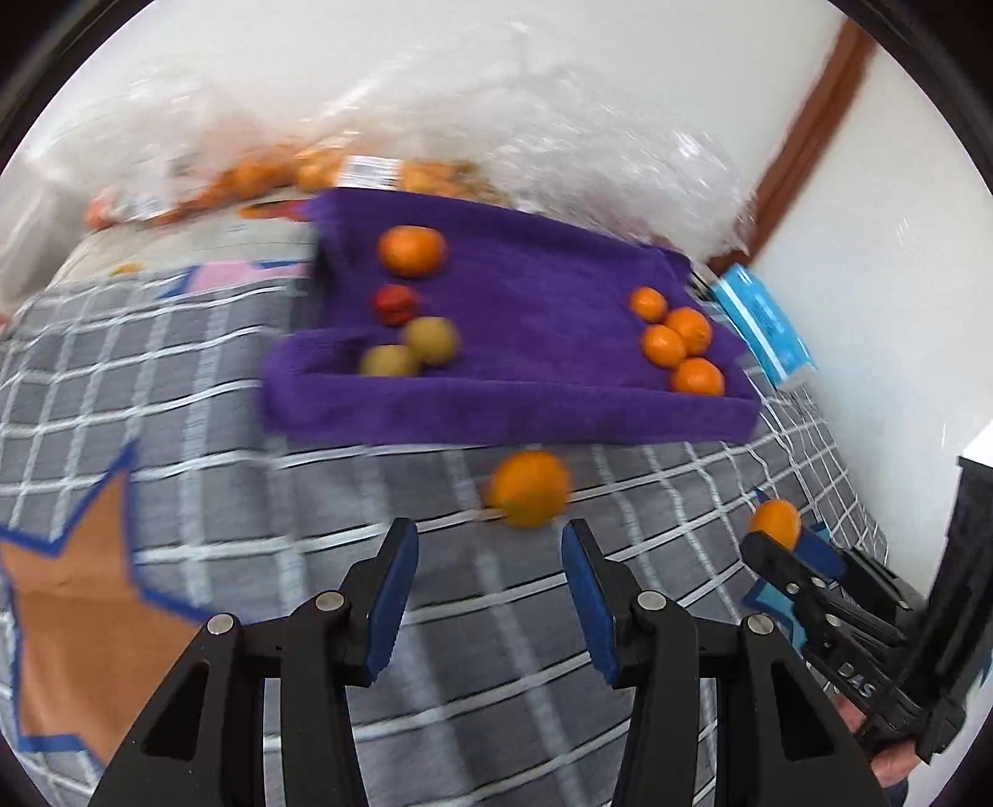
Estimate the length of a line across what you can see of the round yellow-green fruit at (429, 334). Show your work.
True size ~ 2.9 cm
Opposite edges: (416, 318), (450, 360)
Apparent size = sqrt((450 - 416)**2 + (360 - 318)**2) = 54 px
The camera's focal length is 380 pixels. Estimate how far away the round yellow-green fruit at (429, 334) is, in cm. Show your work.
Distance from the camera = focal length * true size / apparent size = 380 * 2.9 / 54 = 20.4 cm
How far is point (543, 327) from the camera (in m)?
0.255
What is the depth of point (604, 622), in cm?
7.2
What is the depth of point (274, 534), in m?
0.130
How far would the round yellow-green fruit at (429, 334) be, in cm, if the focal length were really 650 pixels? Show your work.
Distance from the camera = focal length * true size / apparent size = 650 * 2.9 / 54 = 34.9 cm
